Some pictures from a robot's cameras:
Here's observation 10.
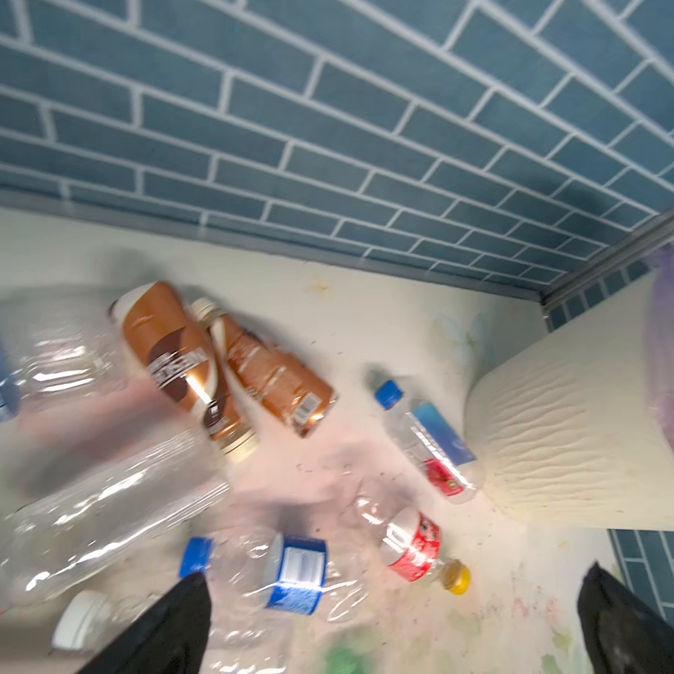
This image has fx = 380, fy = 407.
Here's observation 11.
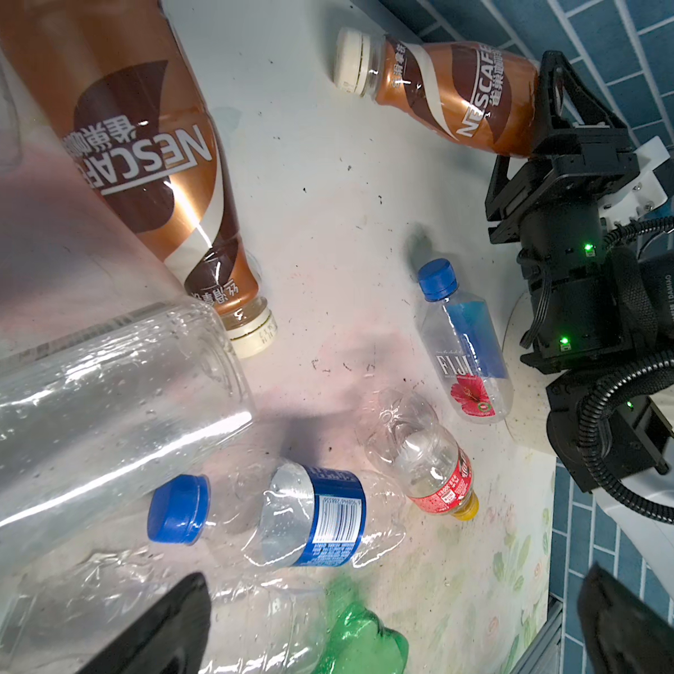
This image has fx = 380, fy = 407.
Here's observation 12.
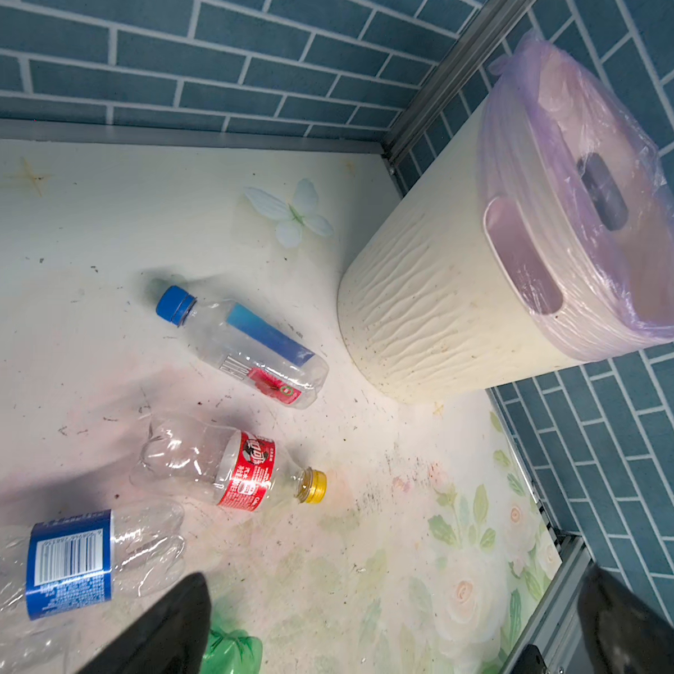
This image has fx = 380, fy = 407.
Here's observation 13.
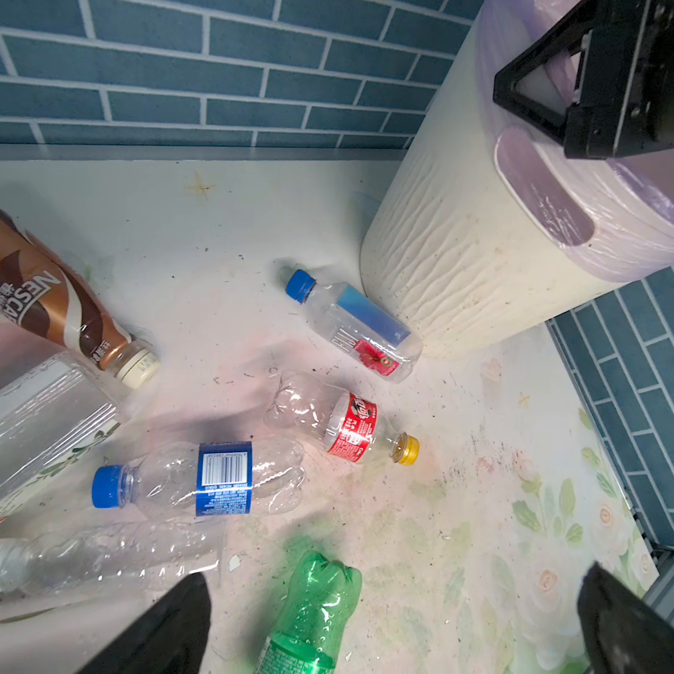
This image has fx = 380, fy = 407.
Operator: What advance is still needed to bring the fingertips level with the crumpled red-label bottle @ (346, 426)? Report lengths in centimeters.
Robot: 24.0 cm in the pointing direction.
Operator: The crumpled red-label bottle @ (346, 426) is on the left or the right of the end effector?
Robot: Left!
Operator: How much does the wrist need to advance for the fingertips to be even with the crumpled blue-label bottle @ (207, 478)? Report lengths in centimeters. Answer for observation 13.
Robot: Approx. 17.5 cm.
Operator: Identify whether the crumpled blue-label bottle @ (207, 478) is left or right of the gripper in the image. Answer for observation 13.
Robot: The crumpled blue-label bottle @ (207, 478)? left.
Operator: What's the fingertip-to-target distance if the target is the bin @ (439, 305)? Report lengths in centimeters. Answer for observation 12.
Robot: I estimate 28.0 cm.
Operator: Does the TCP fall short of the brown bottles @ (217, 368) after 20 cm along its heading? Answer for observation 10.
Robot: yep
